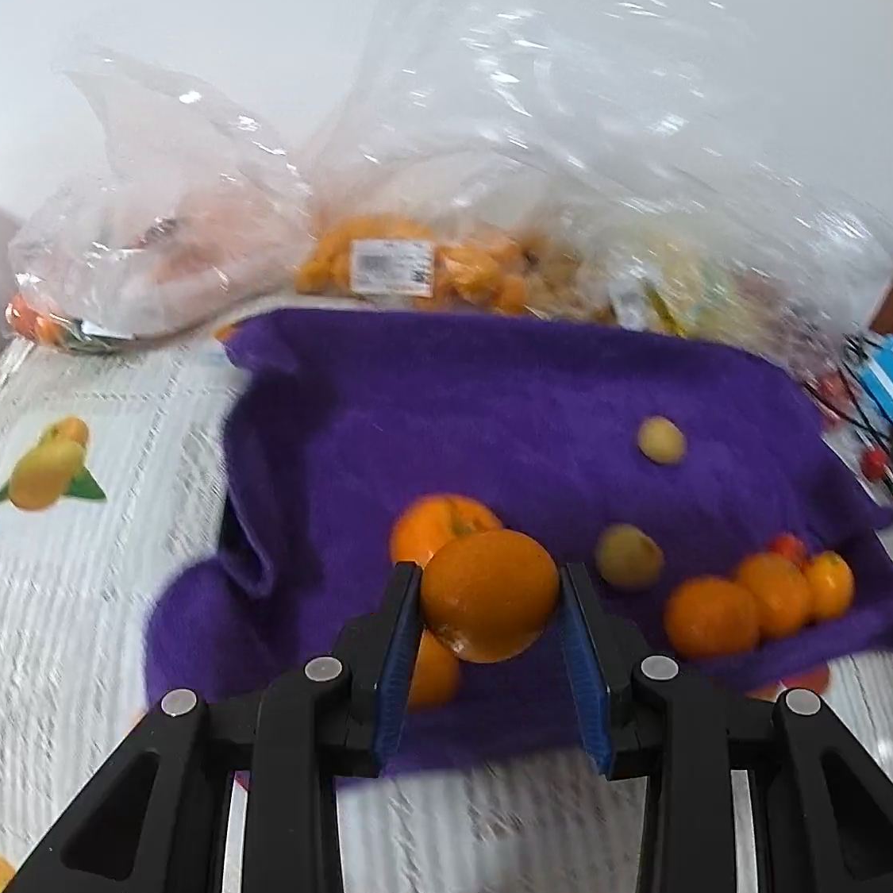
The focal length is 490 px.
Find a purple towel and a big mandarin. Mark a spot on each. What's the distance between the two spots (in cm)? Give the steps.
Purple towel: at (362, 415), depth ≈ 24.4 cm
Big mandarin: at (490, 587), depth ≈ 10.2 cm
Difference across the image ≈ 8.1 cm
Depth difference = 24.4 − 10.2 = 14.2 cm
Total distance = √(difference across the image² + depth difference²) = √(8.1² + 14.2²) = 16.3 cm
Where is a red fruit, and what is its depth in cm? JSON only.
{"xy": [785, 544], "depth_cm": 21.6}
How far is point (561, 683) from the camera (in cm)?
17.5
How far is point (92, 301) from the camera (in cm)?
20.5
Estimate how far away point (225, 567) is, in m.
0.143
